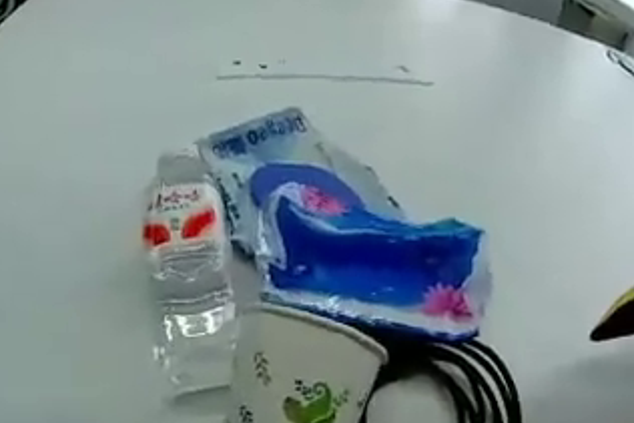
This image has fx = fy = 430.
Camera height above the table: 22.8 cm
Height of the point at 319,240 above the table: 4.1 cm
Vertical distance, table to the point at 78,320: 0.0 cm
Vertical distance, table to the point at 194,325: 3.8 cm
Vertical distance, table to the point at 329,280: 2.9 cm
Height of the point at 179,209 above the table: 5.6 cm
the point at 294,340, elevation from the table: 7.5 cm
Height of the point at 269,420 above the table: 6.2 cm
